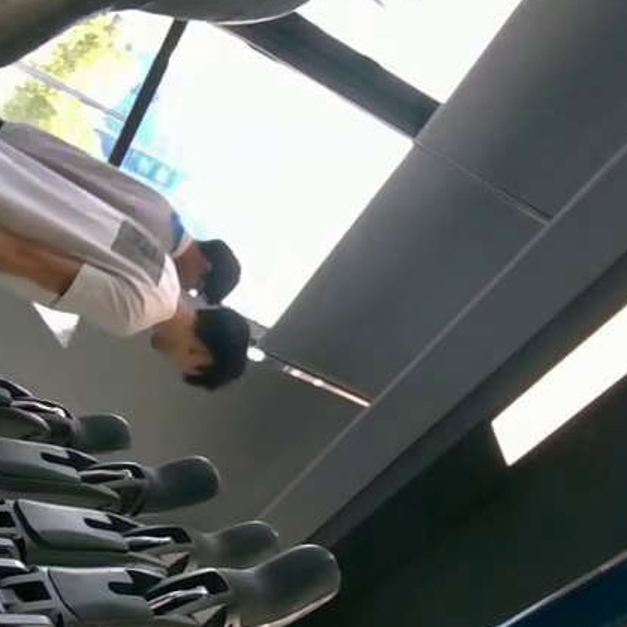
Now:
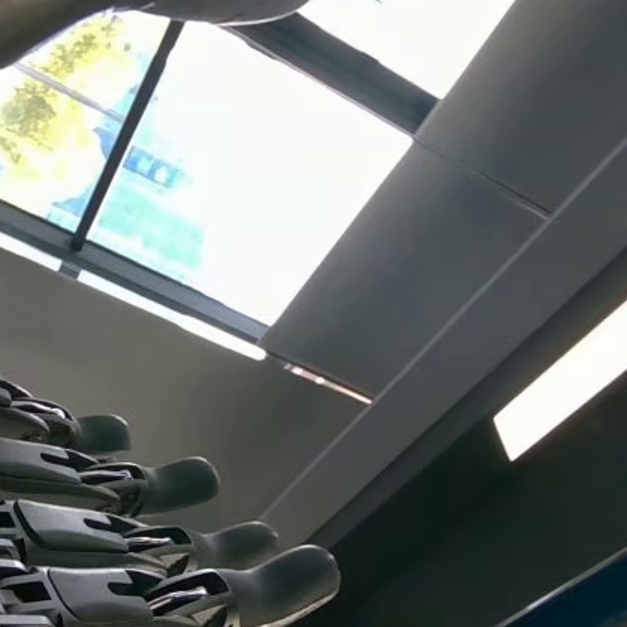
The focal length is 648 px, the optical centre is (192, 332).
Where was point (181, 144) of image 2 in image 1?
[183, 143]
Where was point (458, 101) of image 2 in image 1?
[460, 105]
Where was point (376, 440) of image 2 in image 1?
[374, 442]
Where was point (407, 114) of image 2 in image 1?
[408, 117]
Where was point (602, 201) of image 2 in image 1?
[602, 205]
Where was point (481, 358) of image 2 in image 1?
[479, 361]
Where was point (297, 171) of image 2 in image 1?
[297, 173]
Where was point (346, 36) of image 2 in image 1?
[346, 38]
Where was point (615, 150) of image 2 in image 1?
[616, 155]
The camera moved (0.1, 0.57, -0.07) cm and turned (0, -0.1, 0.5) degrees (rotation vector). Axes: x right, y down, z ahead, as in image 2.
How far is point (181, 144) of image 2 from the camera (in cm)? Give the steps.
Same point in image 1: (183, 143)
Lens distortion: small
Without the rotation = (183, 143) rotated by (0, 0.1, -0.5) degrees = (182, 143)
Disparity in x = 182 − 181 = 1 px, too small to triangulate
Depth by eye ≈ 273.0 cm
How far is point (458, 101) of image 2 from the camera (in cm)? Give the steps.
Same point in image 1: (460, 105)
Lens distortion: small
Without the rotation = (460, 105) rotated by (0, 0.1, -0.5) degrees = (459, 102)
Disparity in x = 459 − 458 = 1 px, too small to triangulate
Depth by eye ≈ 235.6 cm
